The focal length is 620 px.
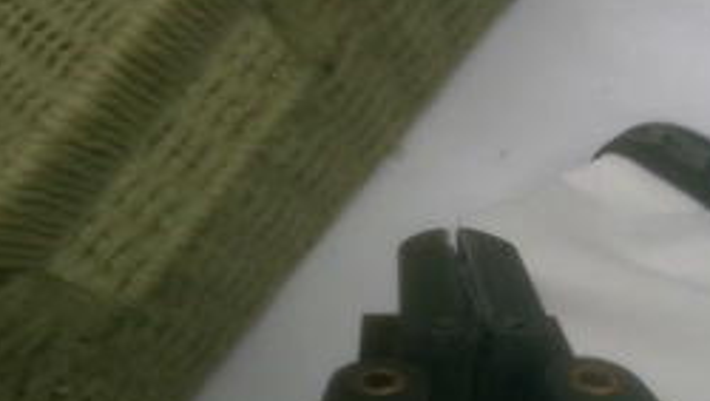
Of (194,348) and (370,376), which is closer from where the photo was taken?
(370,376)

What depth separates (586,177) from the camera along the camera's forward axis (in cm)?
21.2

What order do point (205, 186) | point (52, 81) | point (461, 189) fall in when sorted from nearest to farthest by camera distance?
point (205, 186), point (461, 189), point (52, 81)

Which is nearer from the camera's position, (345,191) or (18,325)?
(18,325)

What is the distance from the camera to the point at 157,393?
0.669 ft

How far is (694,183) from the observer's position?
20.2cm

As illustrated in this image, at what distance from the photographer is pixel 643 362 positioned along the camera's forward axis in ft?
0.617

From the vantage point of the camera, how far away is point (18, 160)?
0.126 meters

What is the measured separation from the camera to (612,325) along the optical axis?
193 mm

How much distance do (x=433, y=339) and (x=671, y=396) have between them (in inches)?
5.69

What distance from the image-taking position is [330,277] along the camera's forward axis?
0.751 ft

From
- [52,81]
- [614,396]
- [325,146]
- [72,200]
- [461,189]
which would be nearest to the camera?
[614,396]

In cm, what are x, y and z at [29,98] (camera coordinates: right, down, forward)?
(-14.4, -4.5, 28.8)

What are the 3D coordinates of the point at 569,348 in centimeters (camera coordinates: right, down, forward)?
(2.8, 1.9, 7.7)

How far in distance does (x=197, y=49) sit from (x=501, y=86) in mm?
134

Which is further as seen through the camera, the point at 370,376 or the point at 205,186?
the point at 205,186

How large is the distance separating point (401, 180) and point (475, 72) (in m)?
0.053

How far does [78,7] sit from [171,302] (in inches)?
7.25

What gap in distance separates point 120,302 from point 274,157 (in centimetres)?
5.7

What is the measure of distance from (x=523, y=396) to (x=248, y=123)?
4.42 inches

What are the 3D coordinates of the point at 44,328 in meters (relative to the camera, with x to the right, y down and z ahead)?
(-0.074, 0.031, 0.150)

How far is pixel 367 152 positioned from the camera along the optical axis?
224 millimetres

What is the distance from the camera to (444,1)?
0.692 ft
